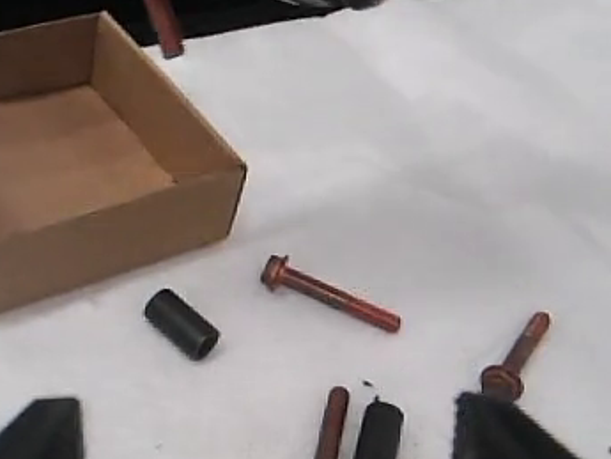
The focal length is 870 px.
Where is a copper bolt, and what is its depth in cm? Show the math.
Pixel: (278, 275)
Opposite edges: (264, 268), (399, 316)
Size in pixels = sqrt((399 - 264)**2 + (316 - 268)**2) = 143 px
Physical size ~ 7.2 cm
Distance = focal length * physical size / size in pixels = 870 * 7.2 / 143 = 43.8 cm
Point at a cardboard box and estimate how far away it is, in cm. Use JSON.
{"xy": [38, 162], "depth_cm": 47.1}
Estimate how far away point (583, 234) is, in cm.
53.2
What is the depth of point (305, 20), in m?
0.653
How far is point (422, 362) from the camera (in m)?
0.428
